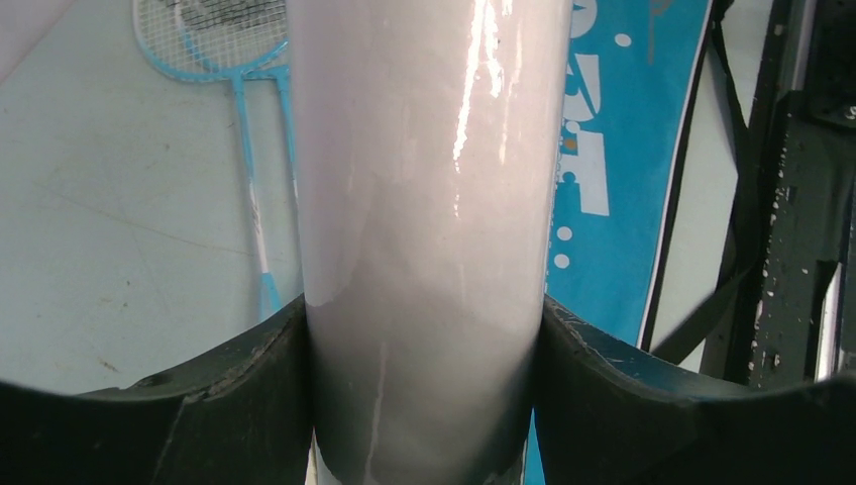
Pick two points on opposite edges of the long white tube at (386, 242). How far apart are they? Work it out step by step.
True span ≈ 5.6 cm
Edges: (301, 242), (546, 242)
Span in the image = 546 − 301 = 245 px
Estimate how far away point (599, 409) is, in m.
0.08
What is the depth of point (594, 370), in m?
0.08
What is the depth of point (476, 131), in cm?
8.1
